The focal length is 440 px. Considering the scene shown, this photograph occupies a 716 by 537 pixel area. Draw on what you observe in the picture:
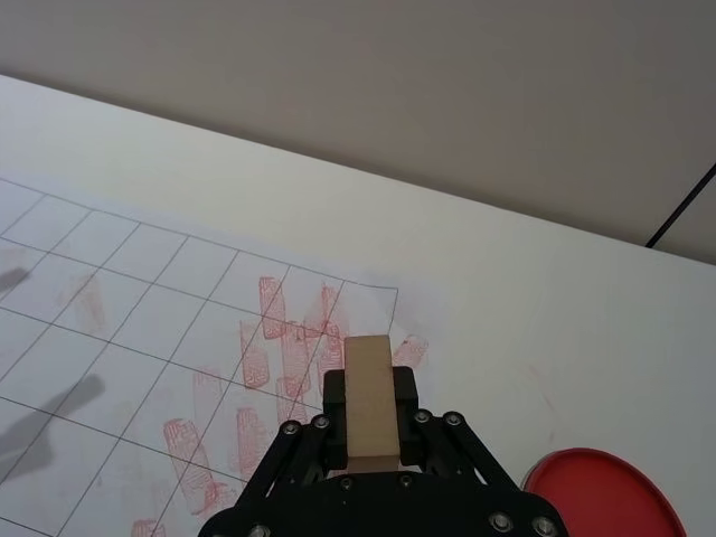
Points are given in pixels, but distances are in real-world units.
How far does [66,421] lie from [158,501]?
0.060m

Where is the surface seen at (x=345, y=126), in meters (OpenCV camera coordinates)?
(-0.011, -0.102, 0.317)

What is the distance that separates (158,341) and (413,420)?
148mm

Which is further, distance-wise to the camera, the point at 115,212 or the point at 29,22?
the point at 29,22

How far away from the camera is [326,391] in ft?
0.514

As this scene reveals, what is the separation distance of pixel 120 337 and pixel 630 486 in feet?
0.861

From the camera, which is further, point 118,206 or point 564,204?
point 564,204

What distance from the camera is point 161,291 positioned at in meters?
0.245

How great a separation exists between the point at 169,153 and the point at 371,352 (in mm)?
239

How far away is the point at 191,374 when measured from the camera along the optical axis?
0.716 feet

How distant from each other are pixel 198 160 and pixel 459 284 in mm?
203

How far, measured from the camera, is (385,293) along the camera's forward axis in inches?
10.20

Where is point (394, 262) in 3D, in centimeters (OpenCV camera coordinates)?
(2.1, -0.4, 27.4)

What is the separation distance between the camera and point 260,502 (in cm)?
10.6

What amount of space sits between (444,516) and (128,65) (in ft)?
1.210

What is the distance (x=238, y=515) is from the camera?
4.04 inches

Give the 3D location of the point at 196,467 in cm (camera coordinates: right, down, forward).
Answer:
(-7.3, 8.8, 19.3)

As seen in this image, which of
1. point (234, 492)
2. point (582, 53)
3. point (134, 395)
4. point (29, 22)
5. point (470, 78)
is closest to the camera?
point (234, 492)

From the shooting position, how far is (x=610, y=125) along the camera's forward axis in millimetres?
269

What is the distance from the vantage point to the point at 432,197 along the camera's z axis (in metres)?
0.317

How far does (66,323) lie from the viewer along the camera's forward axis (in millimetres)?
228

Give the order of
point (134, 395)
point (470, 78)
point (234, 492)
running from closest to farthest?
point (234, 492), point (134, 395), point (470, 78)

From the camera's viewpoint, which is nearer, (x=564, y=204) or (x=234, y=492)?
(x=234, y=492)
